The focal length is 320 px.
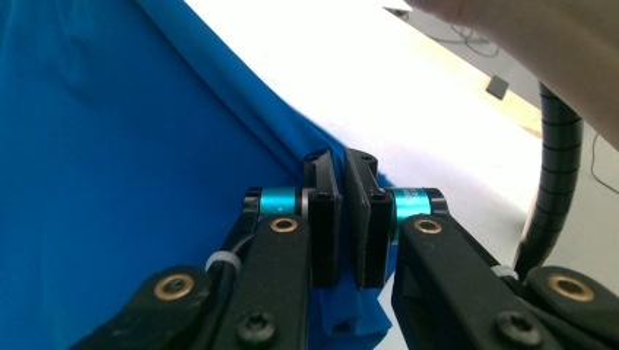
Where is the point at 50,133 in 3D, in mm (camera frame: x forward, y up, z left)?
(144, 19, 118)

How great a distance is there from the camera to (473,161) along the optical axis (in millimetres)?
233

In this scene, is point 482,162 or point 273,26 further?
point 273,26

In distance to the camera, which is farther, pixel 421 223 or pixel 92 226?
pixel 92 226

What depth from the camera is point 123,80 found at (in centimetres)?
16.9

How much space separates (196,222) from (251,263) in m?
0.09

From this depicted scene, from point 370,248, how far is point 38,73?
18.6 cm

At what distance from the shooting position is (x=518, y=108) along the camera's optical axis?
0.31 metres

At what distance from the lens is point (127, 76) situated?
17.0 centimetres

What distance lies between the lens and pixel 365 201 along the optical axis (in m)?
0.09

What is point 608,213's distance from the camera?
0.26m

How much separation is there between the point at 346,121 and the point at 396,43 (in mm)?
148

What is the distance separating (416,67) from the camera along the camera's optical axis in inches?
11.68

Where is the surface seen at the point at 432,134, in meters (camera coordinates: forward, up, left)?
(0.240, 0.030, -0.095)

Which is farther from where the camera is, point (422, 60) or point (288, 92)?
point (422, 60)

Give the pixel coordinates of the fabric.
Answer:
(181, 181)

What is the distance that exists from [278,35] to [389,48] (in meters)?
0.11

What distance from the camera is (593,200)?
0.857 feet
